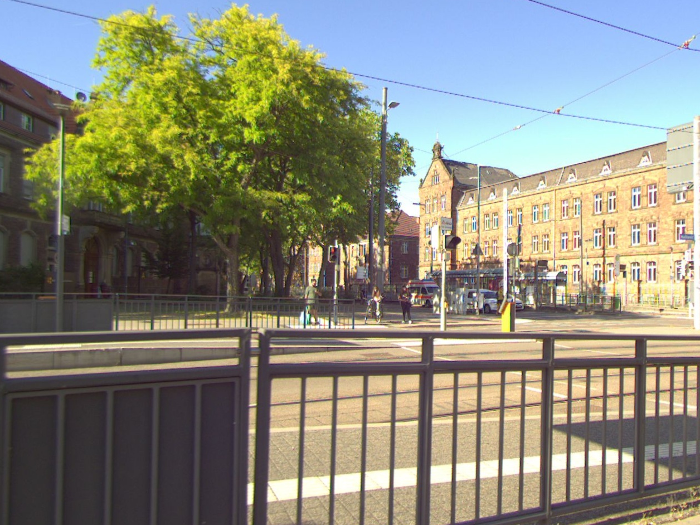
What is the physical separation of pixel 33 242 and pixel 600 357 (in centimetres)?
4187

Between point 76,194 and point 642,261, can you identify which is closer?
point 76,194

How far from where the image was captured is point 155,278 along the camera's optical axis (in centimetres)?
6069

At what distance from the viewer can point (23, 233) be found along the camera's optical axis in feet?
136

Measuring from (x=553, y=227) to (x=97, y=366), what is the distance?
206ft

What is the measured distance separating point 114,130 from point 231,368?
14.7 metres

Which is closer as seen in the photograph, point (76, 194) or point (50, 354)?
point (50, 354)

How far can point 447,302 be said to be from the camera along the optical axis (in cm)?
3274

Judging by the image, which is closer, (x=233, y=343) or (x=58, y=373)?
(x=58, y=373)

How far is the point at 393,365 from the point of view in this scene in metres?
9.62

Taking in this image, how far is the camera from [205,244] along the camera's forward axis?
221 ft

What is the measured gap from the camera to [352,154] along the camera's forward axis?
3094 centimetres

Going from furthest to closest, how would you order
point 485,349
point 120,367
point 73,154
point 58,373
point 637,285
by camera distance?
point 637,285 → point 73,154 → point 485,349 → point 120,367 → point 58,373

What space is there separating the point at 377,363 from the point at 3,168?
3811cm

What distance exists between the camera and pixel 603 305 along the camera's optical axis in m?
35.2

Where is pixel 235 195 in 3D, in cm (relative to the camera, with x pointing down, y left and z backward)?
(-266, 464, -2356)

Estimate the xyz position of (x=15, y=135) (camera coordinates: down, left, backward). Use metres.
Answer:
(-8.23, 22.33, -40.36)

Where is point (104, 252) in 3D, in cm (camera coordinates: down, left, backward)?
(-77, 2068, -4986)

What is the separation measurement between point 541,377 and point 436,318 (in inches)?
603

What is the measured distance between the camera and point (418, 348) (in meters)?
12.3

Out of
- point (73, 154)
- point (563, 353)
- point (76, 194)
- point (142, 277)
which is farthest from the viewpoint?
point (142, 277)

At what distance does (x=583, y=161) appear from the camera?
2439 inches

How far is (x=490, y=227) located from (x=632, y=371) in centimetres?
6965
